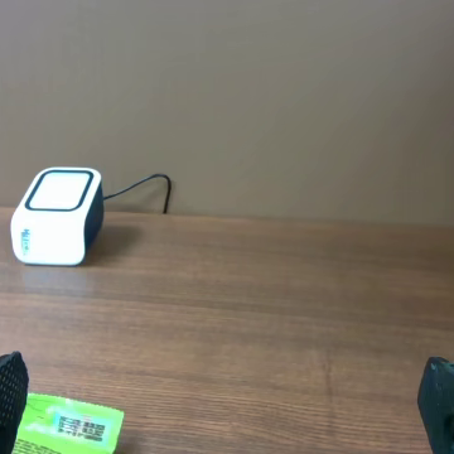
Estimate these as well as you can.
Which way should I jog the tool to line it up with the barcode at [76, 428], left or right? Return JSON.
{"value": "left"}

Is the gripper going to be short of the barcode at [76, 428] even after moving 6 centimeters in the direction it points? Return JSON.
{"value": true}

